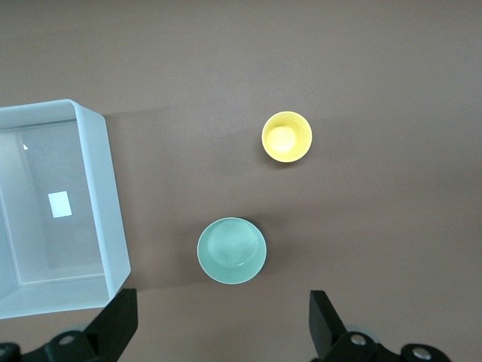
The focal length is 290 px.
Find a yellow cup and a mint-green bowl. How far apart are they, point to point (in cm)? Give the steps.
Yellow cup: pixel (287, 135), depth ≈ 52.2 cm
Mint-green bowl: pixel (231, 245), depth ≈ 55.3 cm
Offset in the image plane ≈ 22.6 cm
Depth offset = 55.3 − 52.2 = 3.1 cm
Total distance = √(offset in the image plane² + depth offset²) = √(22.6² + 3.1²) = 22.8 cm
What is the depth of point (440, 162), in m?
0.53
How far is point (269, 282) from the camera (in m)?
0.56
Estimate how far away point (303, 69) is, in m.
0.51
